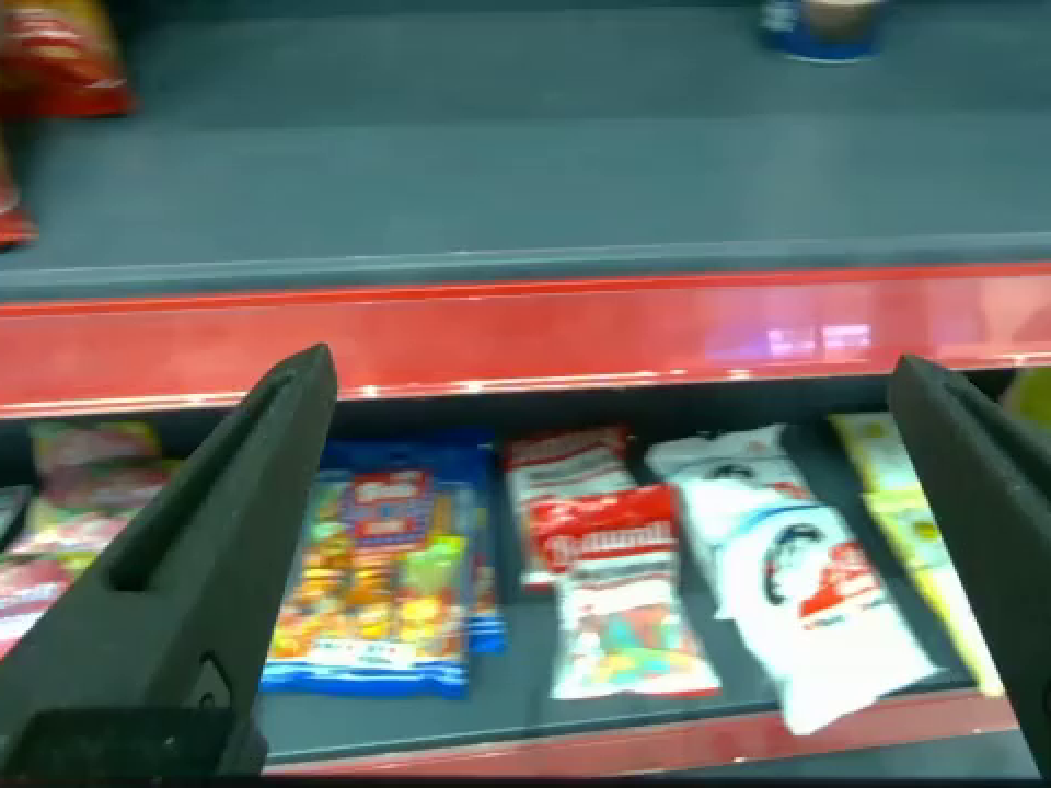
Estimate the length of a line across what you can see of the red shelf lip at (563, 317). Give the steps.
Real span: about 3.5 cm
Edges: (562, 280), (567, 387)
Apparent span = sqrt((567 - 562)^2 + (387 - 280)^2) = 107 px
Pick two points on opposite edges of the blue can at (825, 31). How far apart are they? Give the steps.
Real span: about 5.4 cm
Edges: (760, 31), (876, 31)
Apparent span = 876 - 760 = 116 px
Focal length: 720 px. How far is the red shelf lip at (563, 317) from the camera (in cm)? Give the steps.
Depth = focal length * real span / apparent span = 720 * 3.5 / 107 = 23.6 cm
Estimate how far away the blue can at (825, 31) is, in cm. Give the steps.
Depth = focal length * real span / apparent span = 720 * 5.4 / 116 = 33.5 cm
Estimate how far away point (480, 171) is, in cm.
27.6
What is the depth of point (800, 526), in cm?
50.7
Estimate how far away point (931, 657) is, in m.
0.50
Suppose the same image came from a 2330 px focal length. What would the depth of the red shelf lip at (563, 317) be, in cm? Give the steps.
Depth = focal length * real span / apparent span = 2330 * 3.5 / 107 = 76.2 cm
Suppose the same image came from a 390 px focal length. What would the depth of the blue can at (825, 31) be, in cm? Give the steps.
Depth = focal length * real span / apparent span = 390 * 5.4 / 116 = 18.2 cm
